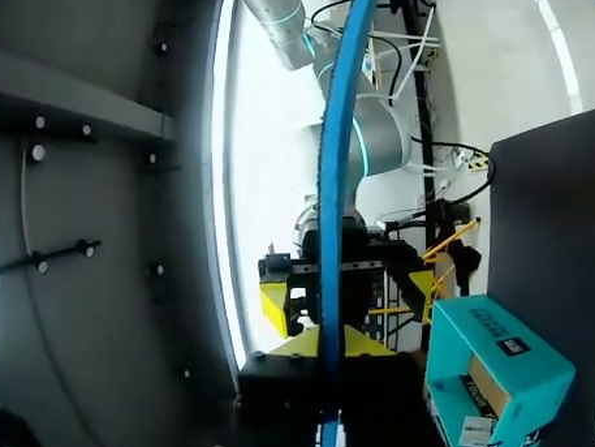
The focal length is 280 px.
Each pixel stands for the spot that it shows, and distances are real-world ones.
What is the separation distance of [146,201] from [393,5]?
11.691ft

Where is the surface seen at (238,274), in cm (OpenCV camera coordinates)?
(-74.4, 63.1, 336.6)

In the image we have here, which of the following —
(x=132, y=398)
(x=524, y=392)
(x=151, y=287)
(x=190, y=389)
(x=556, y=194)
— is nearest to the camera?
(x=524, y=392)

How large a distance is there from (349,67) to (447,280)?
2.940 m

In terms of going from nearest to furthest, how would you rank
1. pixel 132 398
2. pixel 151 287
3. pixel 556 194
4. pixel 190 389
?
pixel 556 194, pixel 132 398, pixel 151 287, pixel 190 389

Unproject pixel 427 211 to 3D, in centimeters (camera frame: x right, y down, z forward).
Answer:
(149.7, -14.3, 292.1)

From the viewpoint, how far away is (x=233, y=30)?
9.513 feet

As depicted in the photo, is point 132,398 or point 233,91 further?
point 233,91

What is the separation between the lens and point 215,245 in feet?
9.913

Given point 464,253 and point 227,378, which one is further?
point 227,378

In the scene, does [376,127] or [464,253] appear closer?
[376,127]

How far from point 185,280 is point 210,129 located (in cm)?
180.4

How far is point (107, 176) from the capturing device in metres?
2.255

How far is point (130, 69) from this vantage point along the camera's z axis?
233.1 cm

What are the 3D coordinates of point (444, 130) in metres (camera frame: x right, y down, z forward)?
(1.505, -0.981, 2.446)

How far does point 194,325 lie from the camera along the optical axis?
125.85 inches

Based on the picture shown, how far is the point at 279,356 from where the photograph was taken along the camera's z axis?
0.271 feet

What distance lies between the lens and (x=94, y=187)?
2.073 m

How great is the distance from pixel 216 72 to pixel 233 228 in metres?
1.911

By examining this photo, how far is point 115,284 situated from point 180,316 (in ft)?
3.716

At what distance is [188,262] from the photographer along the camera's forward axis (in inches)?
123.25

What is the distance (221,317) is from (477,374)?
2.933 metres

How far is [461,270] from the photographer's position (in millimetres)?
2081
